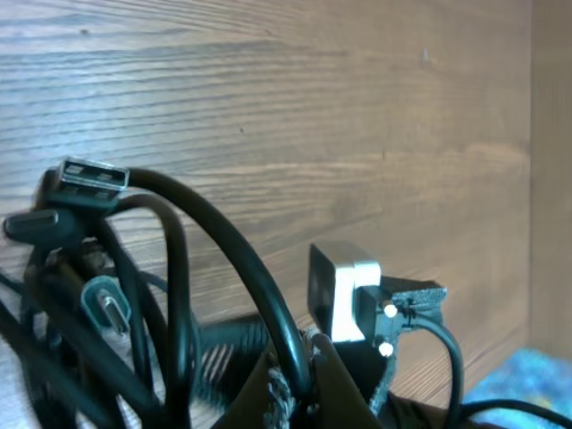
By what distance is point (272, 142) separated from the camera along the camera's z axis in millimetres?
387

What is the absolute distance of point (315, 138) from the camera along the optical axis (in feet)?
1.374

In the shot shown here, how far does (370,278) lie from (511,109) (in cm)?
67.0

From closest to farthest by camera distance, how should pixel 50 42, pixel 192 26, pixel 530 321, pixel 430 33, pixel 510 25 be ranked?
pixel 50 42, pixel 192 26, pixel 430 33, pixel 510 25, pixel 530 321

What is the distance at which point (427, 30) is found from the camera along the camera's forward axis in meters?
0.519

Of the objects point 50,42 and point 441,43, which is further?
point 441,43

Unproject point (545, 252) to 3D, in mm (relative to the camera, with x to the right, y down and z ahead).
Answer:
(524, 76, 748)

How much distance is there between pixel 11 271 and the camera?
0.273 m

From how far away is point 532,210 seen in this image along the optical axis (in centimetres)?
75.6

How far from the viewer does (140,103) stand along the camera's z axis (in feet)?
1.028

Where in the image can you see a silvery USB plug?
[92, 176]

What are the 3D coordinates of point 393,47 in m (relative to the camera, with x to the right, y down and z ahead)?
(0.137, -0.212, 0.482)

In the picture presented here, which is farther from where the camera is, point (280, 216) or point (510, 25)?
point (510, 25)

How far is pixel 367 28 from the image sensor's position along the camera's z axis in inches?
17.83

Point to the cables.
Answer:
[178, 277]

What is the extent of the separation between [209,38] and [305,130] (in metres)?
0.129

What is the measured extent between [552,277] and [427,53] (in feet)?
1.763

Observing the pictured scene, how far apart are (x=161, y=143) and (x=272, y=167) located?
0.363 ft

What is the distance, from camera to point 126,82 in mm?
306
